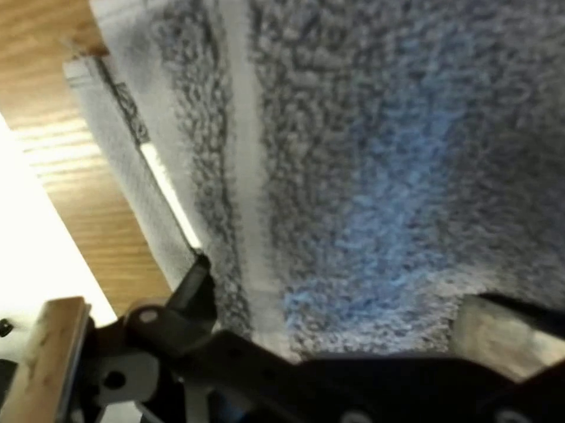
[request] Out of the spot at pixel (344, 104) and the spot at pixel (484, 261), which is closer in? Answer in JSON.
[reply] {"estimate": "spot at pixel (344, 104)"}
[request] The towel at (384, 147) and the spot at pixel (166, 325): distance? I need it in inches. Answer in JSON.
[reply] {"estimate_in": 2.7}
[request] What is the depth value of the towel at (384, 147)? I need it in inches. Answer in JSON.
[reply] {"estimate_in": 4.2}
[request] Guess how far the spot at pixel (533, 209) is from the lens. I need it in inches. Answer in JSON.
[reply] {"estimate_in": 4.3}
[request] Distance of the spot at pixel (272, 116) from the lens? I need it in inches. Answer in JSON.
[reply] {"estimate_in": 4.2}
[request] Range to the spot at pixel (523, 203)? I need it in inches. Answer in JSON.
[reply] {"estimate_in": 4.4}
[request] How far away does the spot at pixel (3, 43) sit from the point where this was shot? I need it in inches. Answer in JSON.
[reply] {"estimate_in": 4.7}
